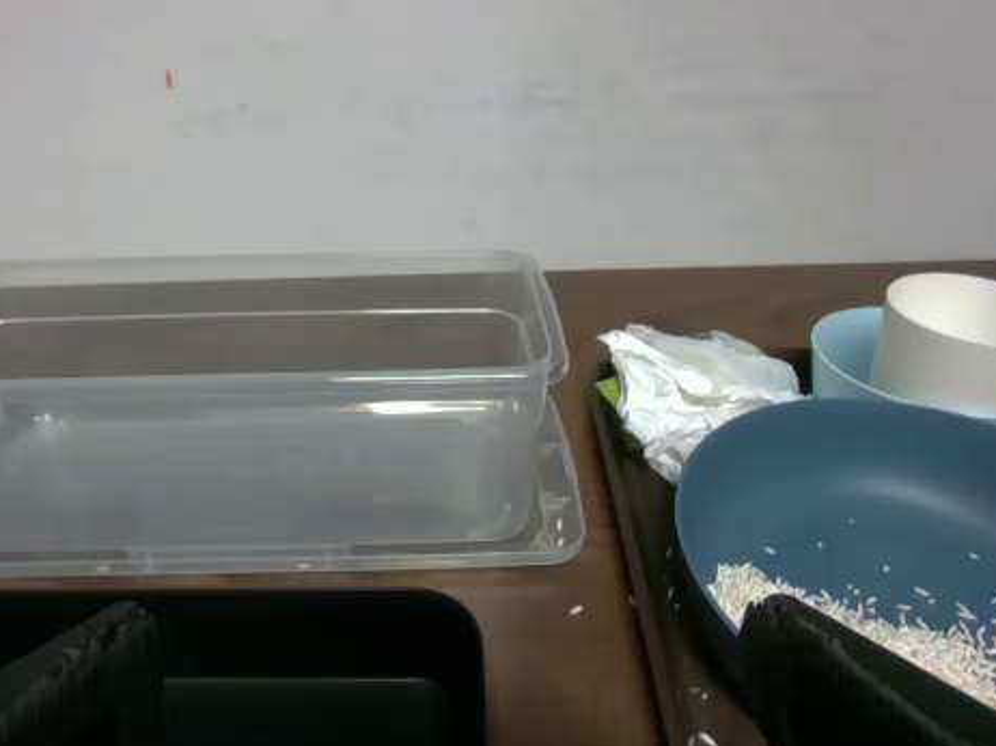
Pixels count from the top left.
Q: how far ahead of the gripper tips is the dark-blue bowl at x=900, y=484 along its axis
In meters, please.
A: Estimated 0.210 m.
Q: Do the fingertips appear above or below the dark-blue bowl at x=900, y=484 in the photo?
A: In the photo, the fingertips are below the dark-blue bowl at x=900, y=484.
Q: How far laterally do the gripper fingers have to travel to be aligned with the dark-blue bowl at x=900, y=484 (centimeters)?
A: Looks like 21.8 cm right.
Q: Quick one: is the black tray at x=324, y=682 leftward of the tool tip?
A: yes
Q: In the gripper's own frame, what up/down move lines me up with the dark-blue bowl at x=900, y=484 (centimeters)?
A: You'd move 11.6 cm down.
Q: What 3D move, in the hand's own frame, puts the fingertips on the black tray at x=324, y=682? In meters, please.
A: It's 0.047 m left, 0.148 m down and 0.121 m forward.
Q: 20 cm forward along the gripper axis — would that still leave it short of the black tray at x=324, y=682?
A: no
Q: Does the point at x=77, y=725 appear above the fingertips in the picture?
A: No.
